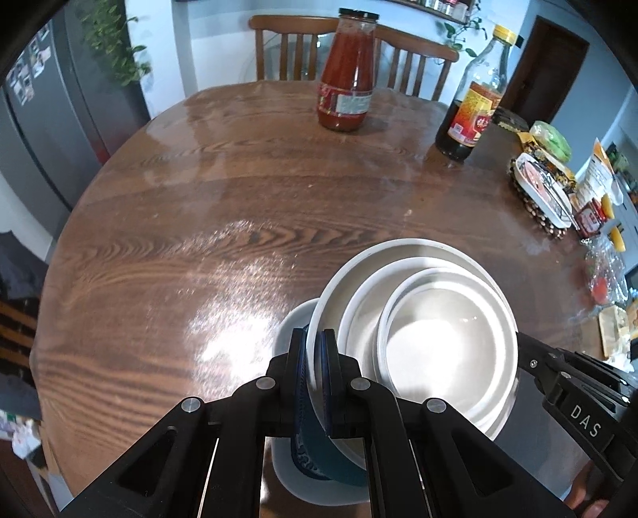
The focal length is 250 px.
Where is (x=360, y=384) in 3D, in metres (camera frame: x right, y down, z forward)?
(0.015, 0.038, 0.077)

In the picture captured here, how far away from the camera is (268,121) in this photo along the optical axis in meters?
0.30

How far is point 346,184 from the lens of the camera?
25.4cm

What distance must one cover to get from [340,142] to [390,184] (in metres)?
0.09

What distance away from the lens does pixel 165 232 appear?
0.21 metres

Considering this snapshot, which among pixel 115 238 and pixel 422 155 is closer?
pixel 115 238

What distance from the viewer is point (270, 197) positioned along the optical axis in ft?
0.78

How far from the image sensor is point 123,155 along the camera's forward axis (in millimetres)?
264

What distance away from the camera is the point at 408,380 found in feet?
0.42

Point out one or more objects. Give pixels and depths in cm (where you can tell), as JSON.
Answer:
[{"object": "wooden table", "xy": [223, 207], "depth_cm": 22.6}, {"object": "white tray", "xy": [295, 478]}, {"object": "teal dish", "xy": [319, 450]}]

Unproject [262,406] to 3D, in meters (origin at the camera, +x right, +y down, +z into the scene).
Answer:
(-0.017, 0.043, 0.069)

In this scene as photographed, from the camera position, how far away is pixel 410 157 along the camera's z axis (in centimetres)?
29.5

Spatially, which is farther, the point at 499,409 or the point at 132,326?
the point at 132,326

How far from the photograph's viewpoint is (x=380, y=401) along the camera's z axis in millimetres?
68

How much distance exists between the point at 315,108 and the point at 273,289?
313 millimetres

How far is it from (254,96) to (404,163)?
292mm

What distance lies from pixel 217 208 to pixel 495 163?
47.4cm

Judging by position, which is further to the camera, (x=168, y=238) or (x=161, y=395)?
(x=168, y=238)
